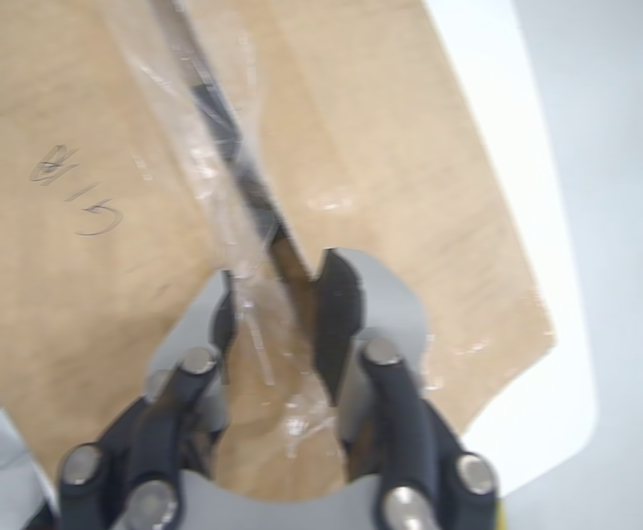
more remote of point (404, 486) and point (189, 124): point (189, 124)
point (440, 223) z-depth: 0.168 meters
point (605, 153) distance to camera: 1.344 meters
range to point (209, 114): 0.130 meters
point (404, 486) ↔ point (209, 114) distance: 0.134 meters
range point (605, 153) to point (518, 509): 1.381 meters
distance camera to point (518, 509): 1.222 meters
